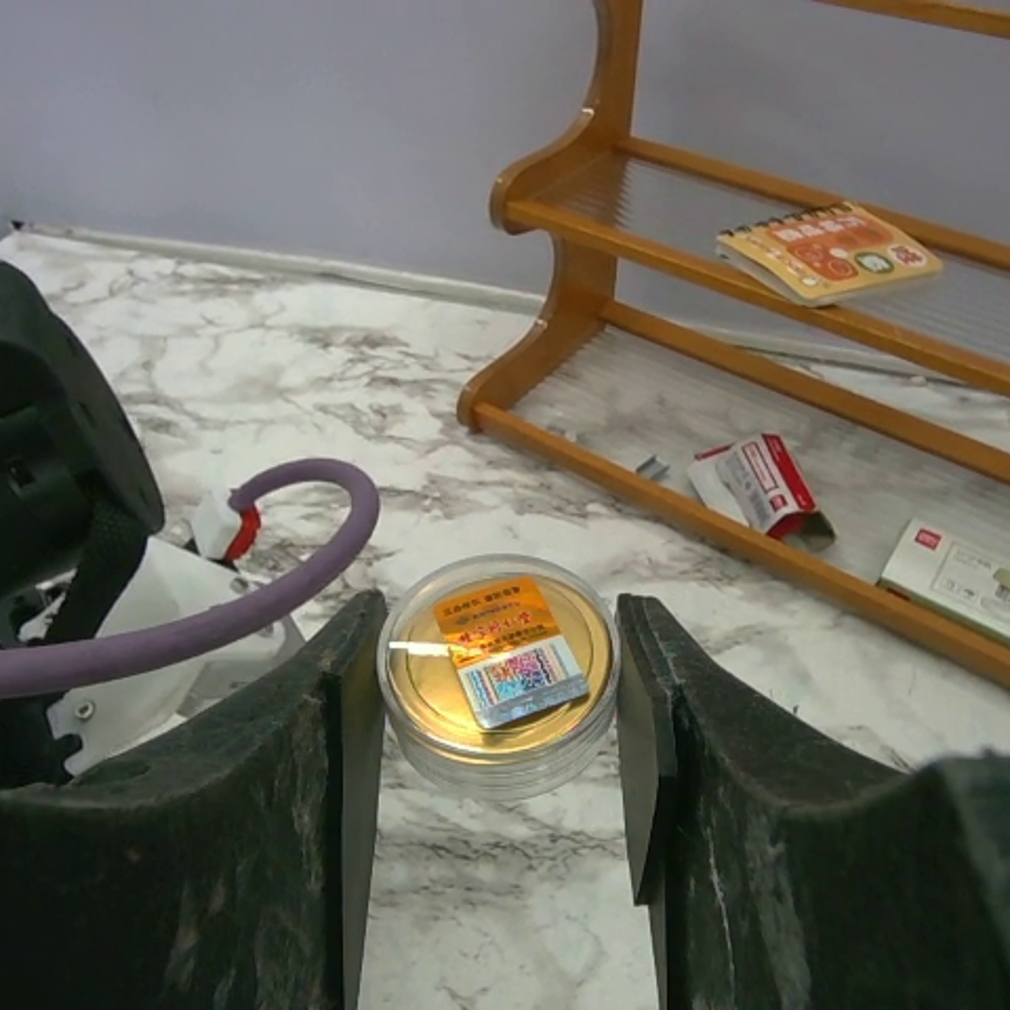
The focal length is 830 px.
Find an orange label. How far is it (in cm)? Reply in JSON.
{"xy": [495, 619], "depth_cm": 13.9}
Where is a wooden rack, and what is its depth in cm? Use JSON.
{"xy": [567, 190], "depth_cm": 53.4}
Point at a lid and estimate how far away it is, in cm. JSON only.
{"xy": [421, 678], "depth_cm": 13.1}
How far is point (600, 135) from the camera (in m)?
0.555
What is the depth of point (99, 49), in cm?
68.6
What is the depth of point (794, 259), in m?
0.444
